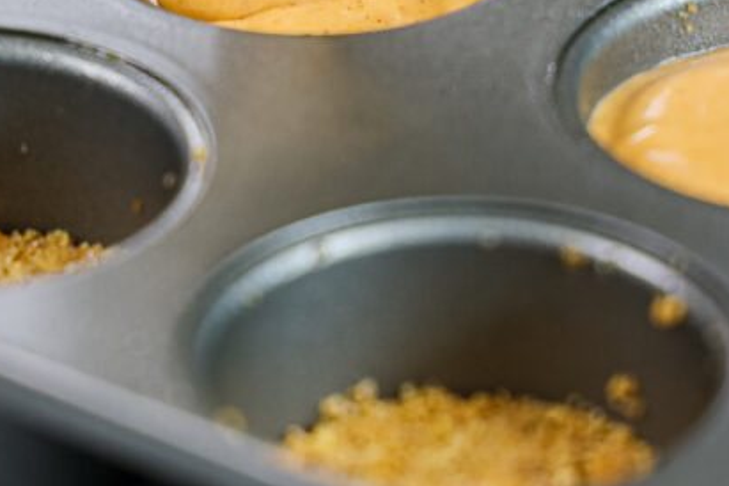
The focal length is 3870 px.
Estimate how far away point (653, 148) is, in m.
0.409
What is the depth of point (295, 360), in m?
0.381
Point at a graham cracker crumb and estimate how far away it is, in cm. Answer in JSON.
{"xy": [467, 449], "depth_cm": 37.3}
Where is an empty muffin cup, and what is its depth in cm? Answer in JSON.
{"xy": [460, 343], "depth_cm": 38.6}
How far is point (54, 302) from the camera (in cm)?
36.6
